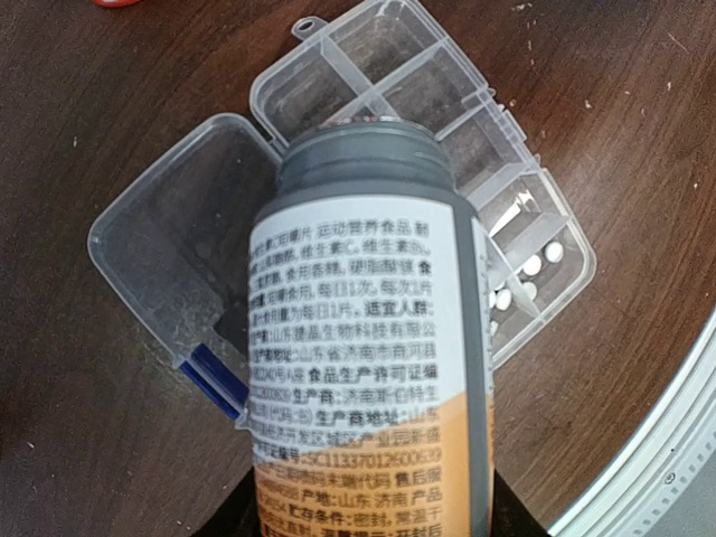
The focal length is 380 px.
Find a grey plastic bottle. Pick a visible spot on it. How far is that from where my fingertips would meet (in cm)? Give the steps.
Where the fingertips would meet: pixel (372, 475), depth ≈ 9.3 cm
Grey plastic bottle: pixel (371, 403), depth ≈ 5.2 cm
Ahead = object depth − fingertip depth = 5.2 − 9.3 = -4.1 cm
Right of the fingertips ≈ -0.1 cm
Down from the fingertips ≈ -3.5 cm
Straight-line distance = √(ahead² + right² + down²) = √((-4.1)² + (-0.1)² + (-3.5)²) = 5.4 cm
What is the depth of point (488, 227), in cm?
12.8
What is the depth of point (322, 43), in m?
0.104
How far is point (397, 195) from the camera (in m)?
0.060
